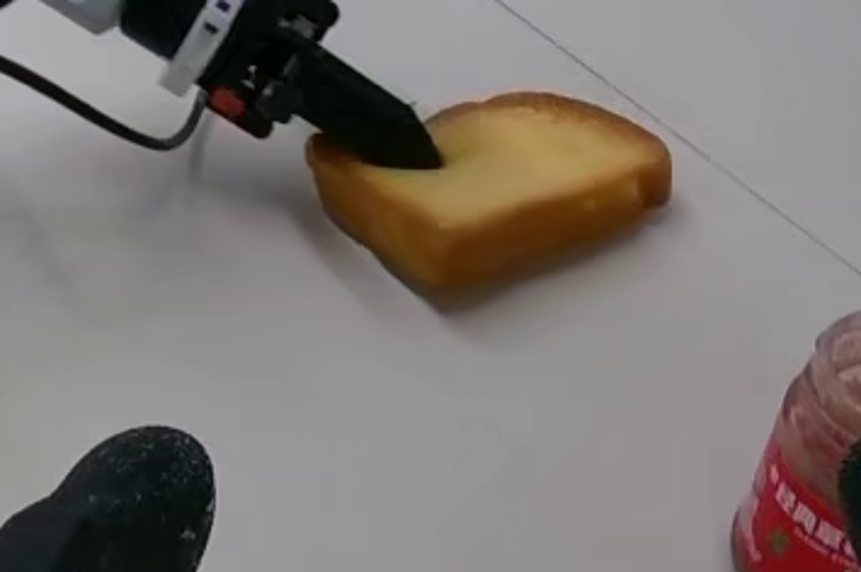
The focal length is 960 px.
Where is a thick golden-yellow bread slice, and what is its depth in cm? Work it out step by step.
Location: (549, 175)
Opposite edges: (340, 223), (664, 150)
Apparent span = sqrt((664 - 340)^2 + (223 - 150)^2) = 332 px
True span: about 14.3 cm
Depth = focal length * true span / apparent span = 960 * 14.3 / 332 = 41.3 cm
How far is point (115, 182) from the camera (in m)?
0.418
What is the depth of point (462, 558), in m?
0.280
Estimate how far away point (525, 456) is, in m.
0.313
